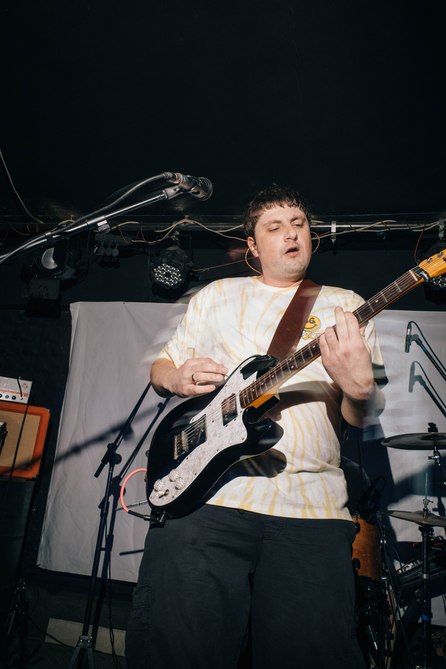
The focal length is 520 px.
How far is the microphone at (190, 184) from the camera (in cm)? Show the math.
Opposite edges: (164, 176), (212, 185)
Physical size across the view ≈ 9.9 cm
Size in pixels = sqrt((212 - 164)^2 + (185 - 176)^2) = 49 px
Distance = focal length * physical size / size in pixels = 520 * 9.9 / 49 = 105.1 cm
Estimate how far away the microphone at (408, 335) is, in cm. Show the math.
Opposite edges: (410, 321), (408, 352)
Physical size across the view ≈ 14.7 cm
Size in pixels = sqrt((410 - 408)^2 + (352 - 321)^2) = 31 px
Distance = focal length * physical size / size in pixels = 520 * 14.7 / 31 = 246.6 cm
